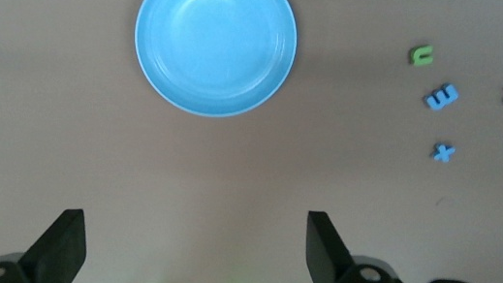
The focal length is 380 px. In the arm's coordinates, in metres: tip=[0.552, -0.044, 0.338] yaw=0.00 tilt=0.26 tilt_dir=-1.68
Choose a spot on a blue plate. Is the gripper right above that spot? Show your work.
Blue plate: pixel (216, 39)
Where the gripper would land: (217, 48)
Gap right in the picture ≈ -0.001 m
Gap up in the picture ≈ 0.012 m
Picture right, in the arm's axes = (cos(yaw), sin(yaw)) = (cos(0.00), sin(0.00)) = (1.000, 0.000)
Picture up, in the arm's axes = (-sin(yaw), cos(yaw)) = (0.000, 1.000)
Move = gap right × picture right + gap up × picture up = -0.001 × (1.000, 0.000) + 0.012 × (0.000, 1.000) = (-0.001, 0.012) m
Target = tip + move = (0.552, -0.044) + (-0.001, 0.012) = (0.551, -0.032) m
Length of the move = √((-0.001)² + 0.012²) = 0.012 m
Lined up (within 0.02 m)? 0.012 < 0.02, so yes
